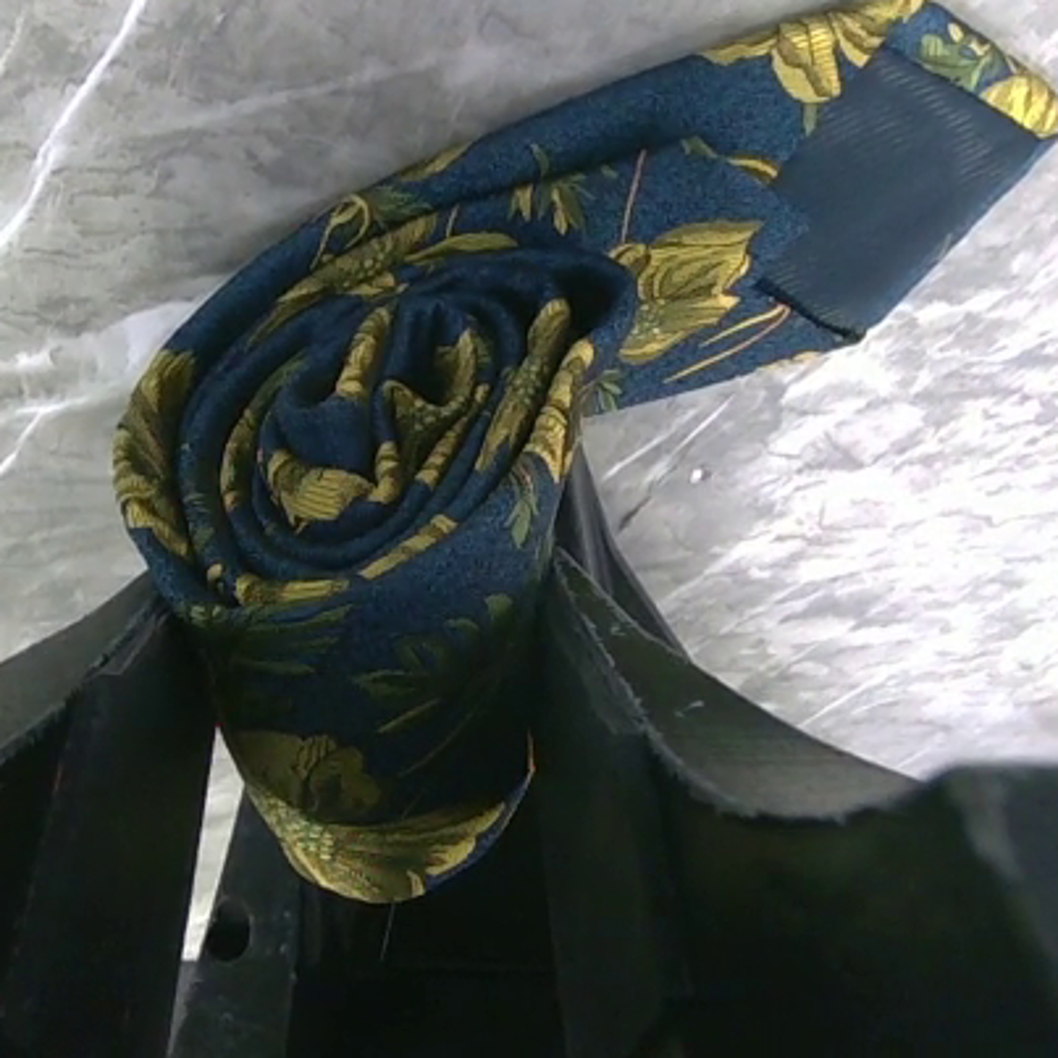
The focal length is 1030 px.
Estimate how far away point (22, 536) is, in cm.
19.0
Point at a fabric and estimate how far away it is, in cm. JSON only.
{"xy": [347, 444], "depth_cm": 12.8}
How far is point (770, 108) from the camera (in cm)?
15.8
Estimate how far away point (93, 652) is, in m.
0.100
